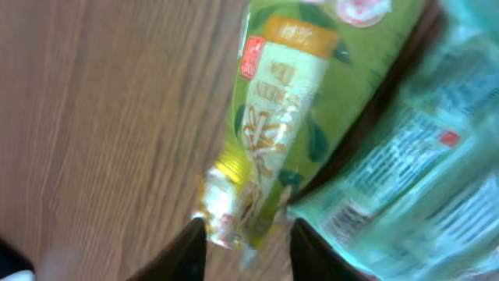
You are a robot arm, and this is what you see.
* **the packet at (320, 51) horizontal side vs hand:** right
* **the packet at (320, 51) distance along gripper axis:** 3.9 cm
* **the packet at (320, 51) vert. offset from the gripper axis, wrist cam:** 6.1 cm up
